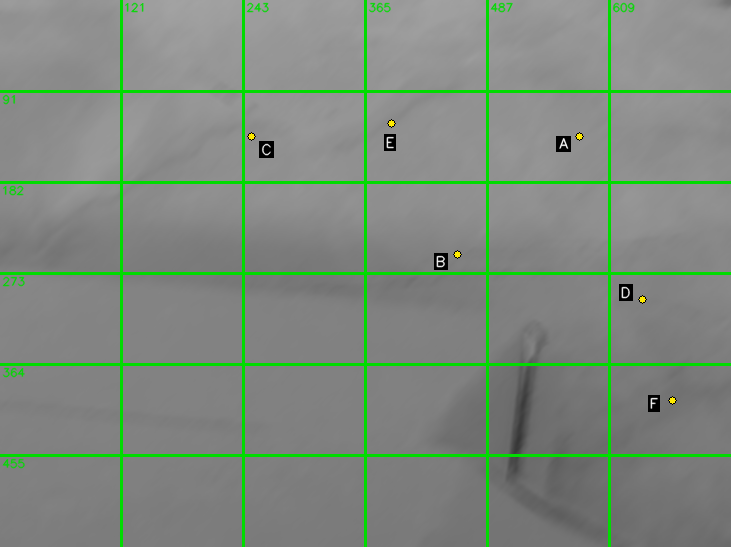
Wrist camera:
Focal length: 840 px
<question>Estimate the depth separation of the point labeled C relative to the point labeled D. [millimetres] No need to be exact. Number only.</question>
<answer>49</answer>
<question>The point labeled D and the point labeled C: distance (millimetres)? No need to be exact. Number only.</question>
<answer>120</answer>
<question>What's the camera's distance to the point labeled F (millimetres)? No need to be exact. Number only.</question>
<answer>185</answer>
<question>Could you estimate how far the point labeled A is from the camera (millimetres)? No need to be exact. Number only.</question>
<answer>226</answer>
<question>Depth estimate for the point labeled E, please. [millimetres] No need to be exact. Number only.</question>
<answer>241</answer>
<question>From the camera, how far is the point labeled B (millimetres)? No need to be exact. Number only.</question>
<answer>215</answer>
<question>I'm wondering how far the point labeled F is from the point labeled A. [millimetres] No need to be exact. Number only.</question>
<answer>79</answer>
